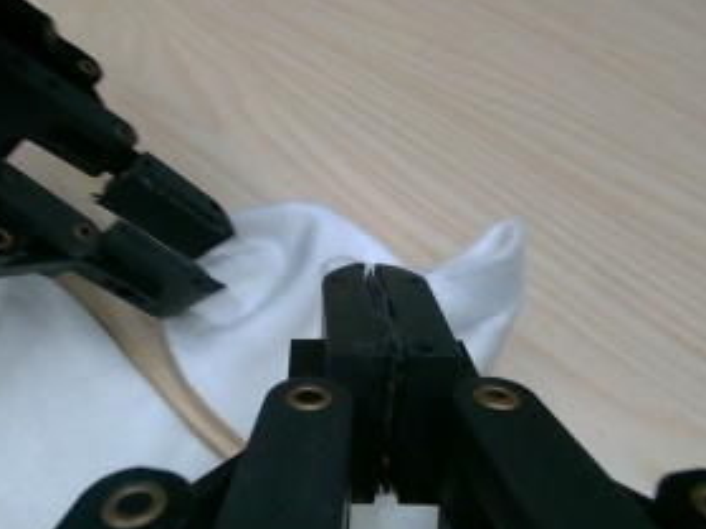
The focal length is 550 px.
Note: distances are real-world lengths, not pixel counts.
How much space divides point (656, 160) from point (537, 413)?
0.23 meters

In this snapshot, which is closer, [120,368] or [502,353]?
[120,368]

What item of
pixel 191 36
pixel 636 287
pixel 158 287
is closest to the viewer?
pixel 158 287

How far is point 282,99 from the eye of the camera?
9.91 inches

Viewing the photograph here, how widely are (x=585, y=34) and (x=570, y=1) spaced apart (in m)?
0.03

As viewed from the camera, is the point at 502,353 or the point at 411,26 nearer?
the point at 502,353

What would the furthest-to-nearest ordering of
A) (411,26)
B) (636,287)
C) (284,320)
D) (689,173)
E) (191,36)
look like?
1. (411,26)
2. (191,36)
3. (689,173)
4. (636,287)
5. (284,320)

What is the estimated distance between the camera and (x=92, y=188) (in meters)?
0.21

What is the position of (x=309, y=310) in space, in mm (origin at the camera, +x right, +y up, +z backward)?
(-15, -16, -188)

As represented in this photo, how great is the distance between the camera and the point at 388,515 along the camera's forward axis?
15.5 cm

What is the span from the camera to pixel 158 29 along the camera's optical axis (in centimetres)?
27.4

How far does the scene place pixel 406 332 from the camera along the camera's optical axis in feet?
0.25

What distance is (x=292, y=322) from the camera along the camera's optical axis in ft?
0.60

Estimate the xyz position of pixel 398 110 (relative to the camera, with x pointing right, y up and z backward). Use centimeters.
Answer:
(2.0, 7.1, -25.5)

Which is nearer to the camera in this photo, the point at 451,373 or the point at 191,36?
the point at 451,373

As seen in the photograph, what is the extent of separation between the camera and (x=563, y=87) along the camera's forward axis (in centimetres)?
27.8

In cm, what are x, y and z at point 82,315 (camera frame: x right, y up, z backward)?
(-8.9, -1.7, -17.5)

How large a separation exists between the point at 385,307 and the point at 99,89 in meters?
0.21

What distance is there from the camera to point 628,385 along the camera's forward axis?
18.8cm

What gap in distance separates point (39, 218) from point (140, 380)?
0.199 feet

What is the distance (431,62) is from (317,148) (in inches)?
3.37

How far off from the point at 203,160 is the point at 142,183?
0.203 ft

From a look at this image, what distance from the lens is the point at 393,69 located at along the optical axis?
272 millimetres
